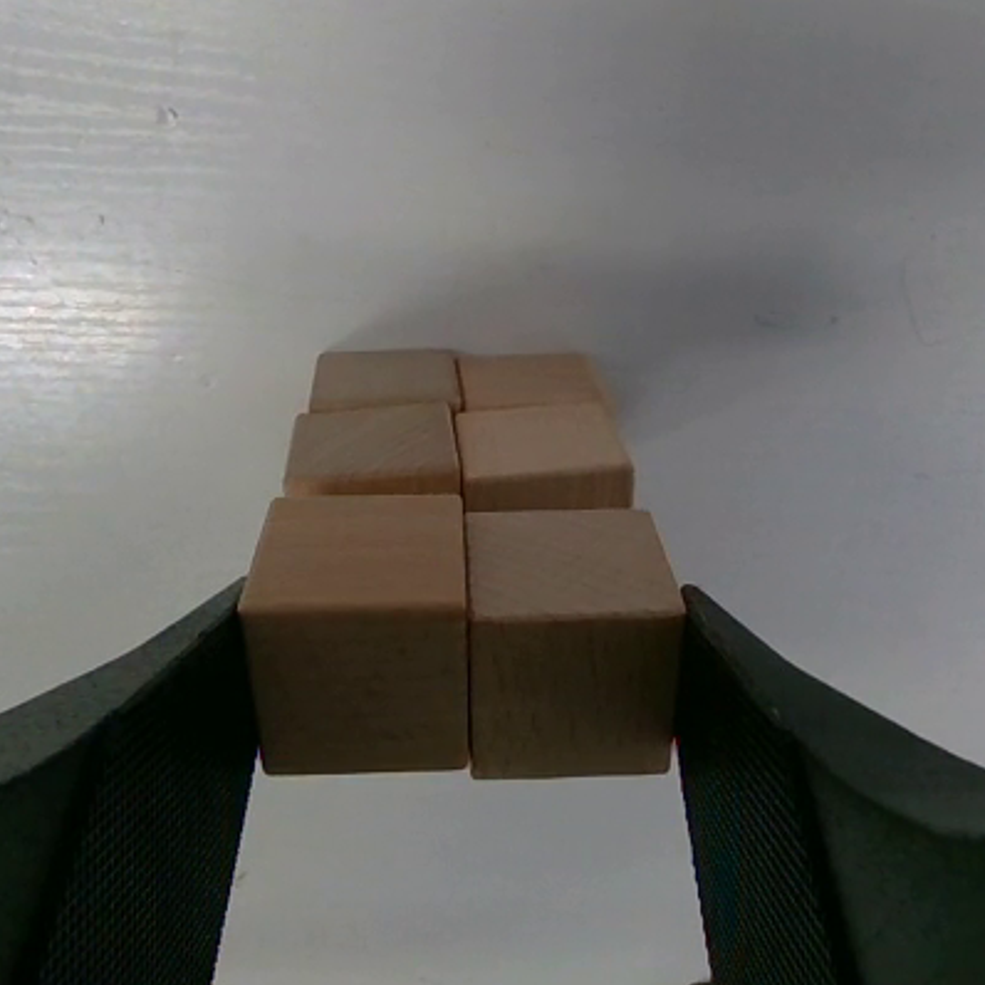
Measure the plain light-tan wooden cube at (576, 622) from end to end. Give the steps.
True span ≈ 3.9 cm
Edges: (574, 513), (580, 776)
Span in the image = √((580 - 574)² + (776 - 513)²) = 263 px
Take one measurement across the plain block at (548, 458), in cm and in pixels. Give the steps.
True span ≈ 2.9 cm
Edges: (462, 465), (627, 453)
Span in the image = √((627 - 462)² + (465 - 453)²) = 165 px
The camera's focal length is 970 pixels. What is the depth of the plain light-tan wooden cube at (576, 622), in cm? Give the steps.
Depth = focal length × true span / span in the image = 970 × 3.9 / 263 = 14.4 cm
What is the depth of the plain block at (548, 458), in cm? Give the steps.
Depth = focal length × true span / span in the image = 970 × 2.9 / 165 = 17.0 cm
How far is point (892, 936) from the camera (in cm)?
6.1
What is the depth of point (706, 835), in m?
0.12
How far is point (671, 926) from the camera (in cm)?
31.2
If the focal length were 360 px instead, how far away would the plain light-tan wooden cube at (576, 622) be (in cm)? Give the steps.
Depth = focal length × true span / span in the image = 360 × 3.9 / 263 = 5.3 cm
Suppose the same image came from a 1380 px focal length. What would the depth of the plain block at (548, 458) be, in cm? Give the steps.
Depth = focal length × true span / span in the image = 1380 × 2.9 / 165 = 24.3 cm
